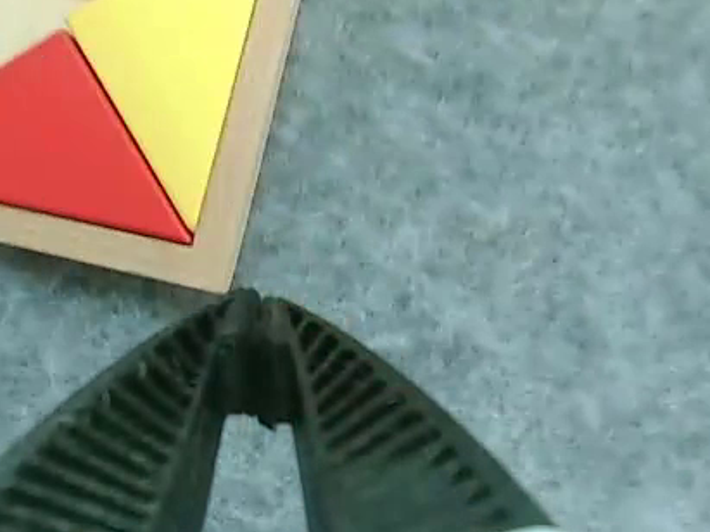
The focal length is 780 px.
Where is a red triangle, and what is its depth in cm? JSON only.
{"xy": [35, 139], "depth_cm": 20.0}
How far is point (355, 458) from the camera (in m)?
0.091
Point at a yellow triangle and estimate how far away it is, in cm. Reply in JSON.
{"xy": [161, 37], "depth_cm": 20.3}
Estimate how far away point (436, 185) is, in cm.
19.8
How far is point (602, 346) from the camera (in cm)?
18.7
